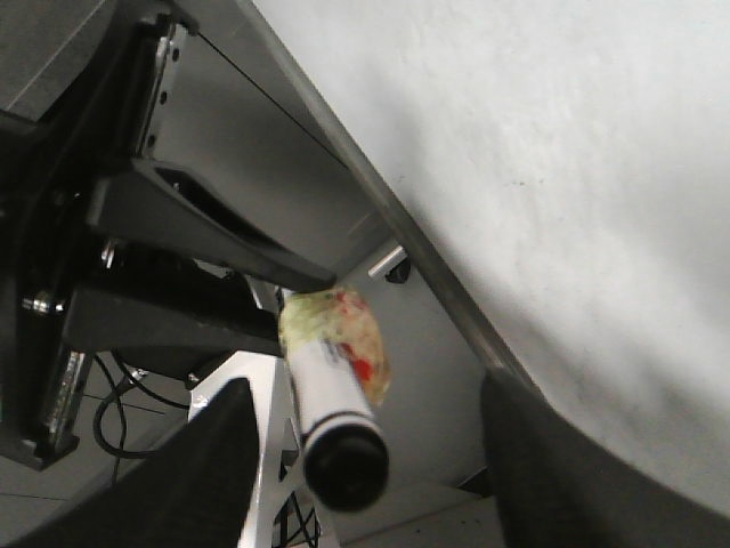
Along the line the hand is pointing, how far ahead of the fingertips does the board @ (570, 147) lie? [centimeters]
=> 8.5 cm
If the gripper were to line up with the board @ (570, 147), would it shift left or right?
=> right
